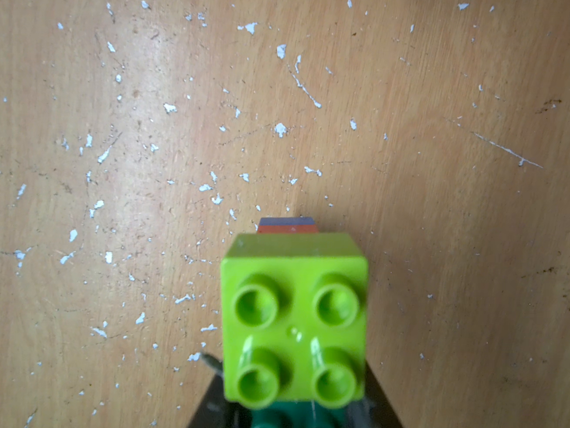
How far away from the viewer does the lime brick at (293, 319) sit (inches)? 2.5 inches.
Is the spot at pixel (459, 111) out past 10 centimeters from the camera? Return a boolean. True
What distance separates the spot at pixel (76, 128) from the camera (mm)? 203 millimeters.
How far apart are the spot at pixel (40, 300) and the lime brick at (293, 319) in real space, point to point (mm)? 248 millimeters.
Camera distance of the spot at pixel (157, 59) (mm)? 195 millimeters.
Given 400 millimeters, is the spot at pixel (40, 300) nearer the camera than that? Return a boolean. True
